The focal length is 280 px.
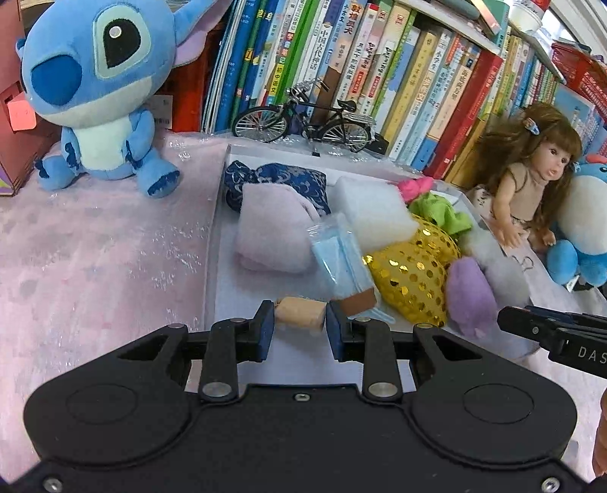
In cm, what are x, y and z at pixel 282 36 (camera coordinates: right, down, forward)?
(-2.2, -22.6, 25.7)

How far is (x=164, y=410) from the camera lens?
1.83 inches

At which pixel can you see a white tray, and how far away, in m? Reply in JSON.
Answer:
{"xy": [217, 212], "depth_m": 0.220}

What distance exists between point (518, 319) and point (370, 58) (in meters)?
0.336

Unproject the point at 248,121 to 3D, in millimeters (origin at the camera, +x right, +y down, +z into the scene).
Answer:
(-62, -138, 306)

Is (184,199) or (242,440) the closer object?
(242,440)

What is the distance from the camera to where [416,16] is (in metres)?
0.263

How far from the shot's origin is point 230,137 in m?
0.312

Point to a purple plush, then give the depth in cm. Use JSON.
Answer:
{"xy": [470, 296], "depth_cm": 18.5}

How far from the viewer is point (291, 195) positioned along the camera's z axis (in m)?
0.195

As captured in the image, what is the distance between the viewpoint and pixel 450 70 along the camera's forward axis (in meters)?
0.311

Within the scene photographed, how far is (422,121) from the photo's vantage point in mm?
377

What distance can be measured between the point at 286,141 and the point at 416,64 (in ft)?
0.726

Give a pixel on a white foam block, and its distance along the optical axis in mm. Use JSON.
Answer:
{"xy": [370, 212], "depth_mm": 215}

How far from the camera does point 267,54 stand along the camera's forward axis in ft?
0.876

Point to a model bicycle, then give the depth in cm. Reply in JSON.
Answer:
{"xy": [304, 121], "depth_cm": 33.7}

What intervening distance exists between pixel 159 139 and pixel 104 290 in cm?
19.0

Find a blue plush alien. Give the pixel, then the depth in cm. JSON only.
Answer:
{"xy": [94, 95], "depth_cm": 13.7}

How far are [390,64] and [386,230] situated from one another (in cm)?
25.5

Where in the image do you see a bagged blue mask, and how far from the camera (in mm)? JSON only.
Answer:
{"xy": [338, 258], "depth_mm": 174}

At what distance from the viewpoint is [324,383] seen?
0.156 metres

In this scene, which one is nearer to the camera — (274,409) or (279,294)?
(274,409)

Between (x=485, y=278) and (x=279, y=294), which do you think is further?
(x=485, y=278)
